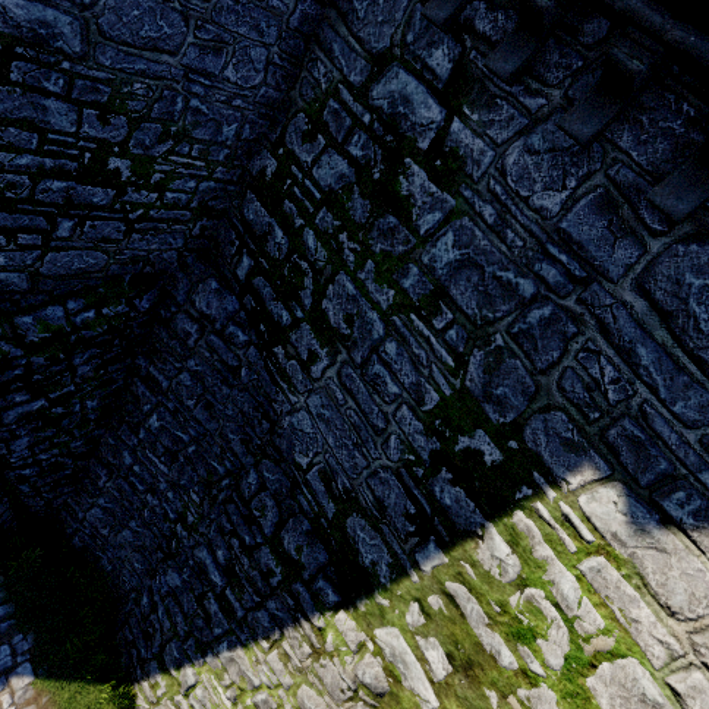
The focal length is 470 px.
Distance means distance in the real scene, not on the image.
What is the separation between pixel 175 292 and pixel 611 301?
6623 millimetres

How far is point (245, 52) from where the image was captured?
5541 millimetres

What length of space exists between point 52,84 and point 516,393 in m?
5.86

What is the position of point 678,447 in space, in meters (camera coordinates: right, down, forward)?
(2.73, 0.76, 4.08)

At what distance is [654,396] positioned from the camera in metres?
4.12

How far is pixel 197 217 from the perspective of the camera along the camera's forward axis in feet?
24.2

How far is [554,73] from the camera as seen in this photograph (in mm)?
4135

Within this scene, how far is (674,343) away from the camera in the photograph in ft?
13.0

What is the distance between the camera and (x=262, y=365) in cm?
759

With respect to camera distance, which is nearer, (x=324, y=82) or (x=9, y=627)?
(x=324, y=82)

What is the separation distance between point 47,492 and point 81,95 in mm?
7820

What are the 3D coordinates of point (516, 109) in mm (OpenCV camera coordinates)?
(1583, -2411, 4404)

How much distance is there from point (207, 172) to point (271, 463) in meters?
4.64

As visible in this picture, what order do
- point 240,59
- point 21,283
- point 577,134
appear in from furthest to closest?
point 21,283 → point 240,59 → point 577,134

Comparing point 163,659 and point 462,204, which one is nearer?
point 462,204

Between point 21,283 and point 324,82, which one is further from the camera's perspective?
point 21,283

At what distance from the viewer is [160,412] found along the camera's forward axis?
868 cm

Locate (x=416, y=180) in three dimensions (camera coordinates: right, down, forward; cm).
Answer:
(71, -201, 524)

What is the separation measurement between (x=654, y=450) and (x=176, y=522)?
26.0ft

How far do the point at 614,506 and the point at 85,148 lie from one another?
22.7 ft

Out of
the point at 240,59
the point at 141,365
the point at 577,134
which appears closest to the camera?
the point at 577,134

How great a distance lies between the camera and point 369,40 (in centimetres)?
532

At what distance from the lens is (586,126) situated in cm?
389
